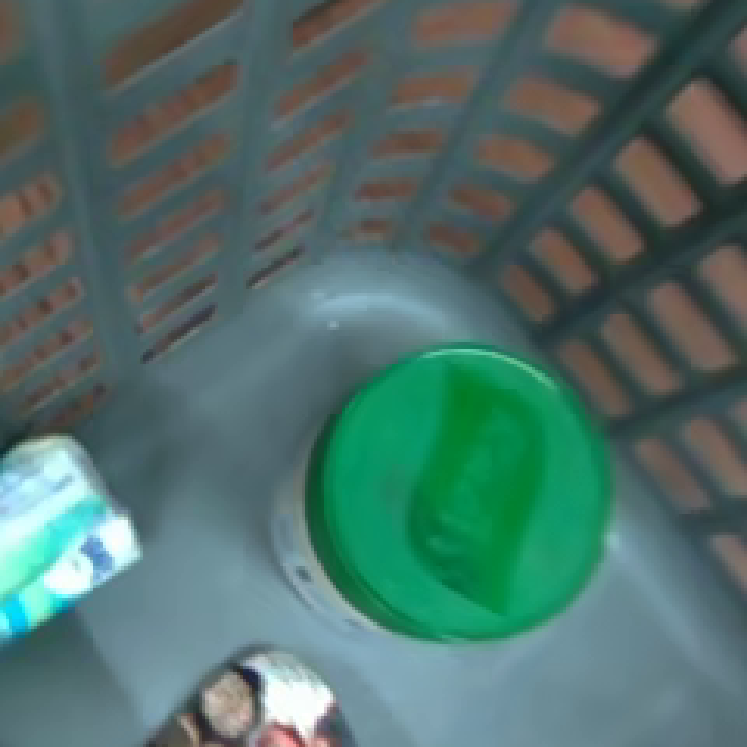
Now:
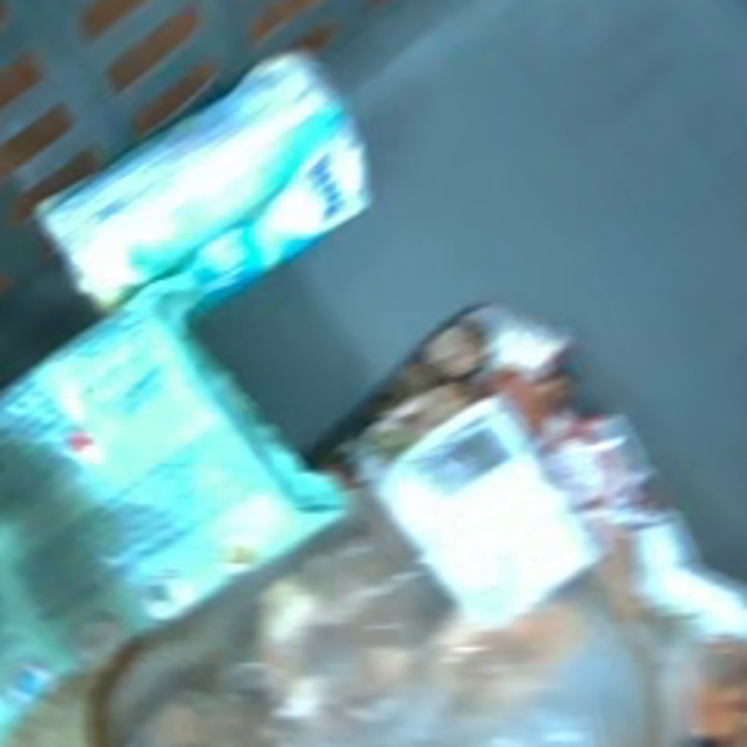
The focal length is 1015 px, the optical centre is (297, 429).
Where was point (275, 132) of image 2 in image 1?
[33, 523]
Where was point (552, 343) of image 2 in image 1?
[322, 697]
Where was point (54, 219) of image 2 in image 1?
out of view
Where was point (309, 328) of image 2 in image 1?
[83, 671]
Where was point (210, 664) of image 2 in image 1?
out of view
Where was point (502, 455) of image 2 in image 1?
out of view
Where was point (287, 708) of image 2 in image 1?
out of view
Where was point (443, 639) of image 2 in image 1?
out of view
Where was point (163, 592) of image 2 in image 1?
out of view
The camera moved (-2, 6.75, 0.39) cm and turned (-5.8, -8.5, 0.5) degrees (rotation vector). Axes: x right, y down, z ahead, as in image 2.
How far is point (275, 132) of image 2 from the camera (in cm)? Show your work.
Match in image 1: (33, 523)
Lens distortion: small
With the camera's turn undone = (33, 523) rotated by (5.8, 8.5, -0.5) degrees = (190, 420)
Shift in y = 420 - 132 = 288 px
Pixels from centre = 420 - 429 = -9 px
Depth = (focal length * move down - pixels from centre * move ahead) / shift = (1015 * 6.75 - (-9) * 0.39) / 288 = (6851.25 - (-3.51)) / 288 = 6854.76 / 288 = 23.8 cm
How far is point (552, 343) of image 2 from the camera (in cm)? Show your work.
Match in image 1: (322, 697)
Lens distortion: small
With the camera's turn undone = (322, 697) rotated by (5.8, 8.5, -0.5) degrees = (474, 592)
Shift in y = 592 - 343 = 249 px
Pixels from centre = 592 - 429 = 163 px
Depth = (focal length * move down - pixels from centre * move ahead) / shift = (1015 * 6.75 - 163 * 0.39) / 249 = (6851.25 - 63.57) / 249 = 6787.68 / 249 = 27.3 cm
